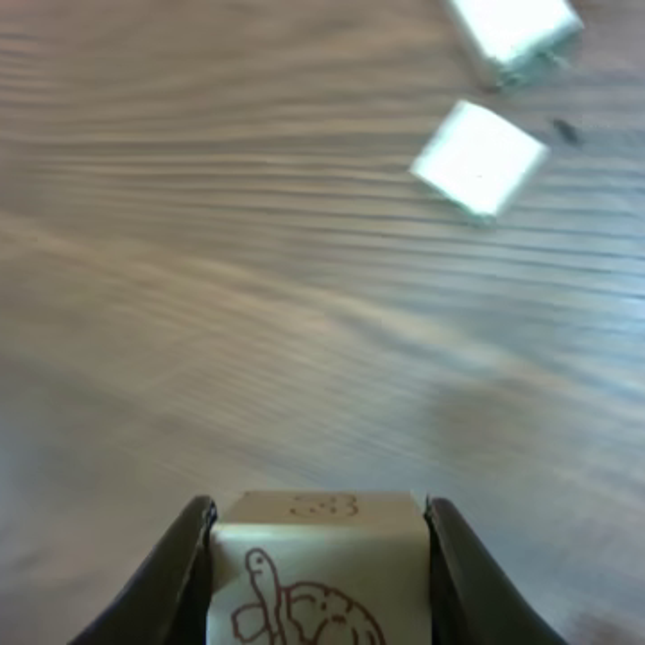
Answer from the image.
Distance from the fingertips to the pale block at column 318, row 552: 0.012 meters.
